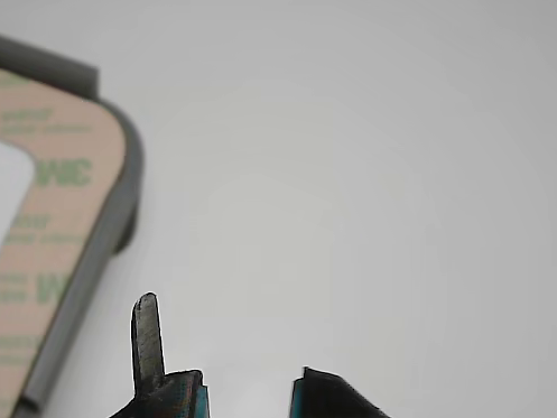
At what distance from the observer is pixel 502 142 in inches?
15.95

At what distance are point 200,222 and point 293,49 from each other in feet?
0.368

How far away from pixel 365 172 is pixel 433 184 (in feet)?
0.117

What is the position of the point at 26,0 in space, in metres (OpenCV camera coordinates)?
(-0.136, -0.115, 0.383)

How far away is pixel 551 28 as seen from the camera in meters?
0.450

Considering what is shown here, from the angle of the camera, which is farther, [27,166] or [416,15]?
[416,15]

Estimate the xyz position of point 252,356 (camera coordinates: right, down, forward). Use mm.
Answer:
(-11, 64, 334)

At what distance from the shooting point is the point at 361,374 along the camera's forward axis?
0.339 metres

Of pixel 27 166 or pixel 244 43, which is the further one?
pixel 244 43

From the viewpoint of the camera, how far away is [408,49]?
1.371ft

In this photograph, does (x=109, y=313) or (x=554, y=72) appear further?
(x=554, y=72)

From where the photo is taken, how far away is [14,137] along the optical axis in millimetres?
298

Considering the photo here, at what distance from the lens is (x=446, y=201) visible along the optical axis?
38.4 cm

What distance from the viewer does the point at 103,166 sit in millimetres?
300

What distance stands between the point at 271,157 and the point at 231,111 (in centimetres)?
3.2

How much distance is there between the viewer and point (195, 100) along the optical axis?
381 millimetres

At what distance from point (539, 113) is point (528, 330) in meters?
0.131

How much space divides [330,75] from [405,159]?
0.196ft

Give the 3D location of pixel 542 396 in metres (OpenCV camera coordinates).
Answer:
(0.130, 0.091, 0.350)

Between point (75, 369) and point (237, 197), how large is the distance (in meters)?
0.110

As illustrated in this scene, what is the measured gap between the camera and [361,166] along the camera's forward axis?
383mm
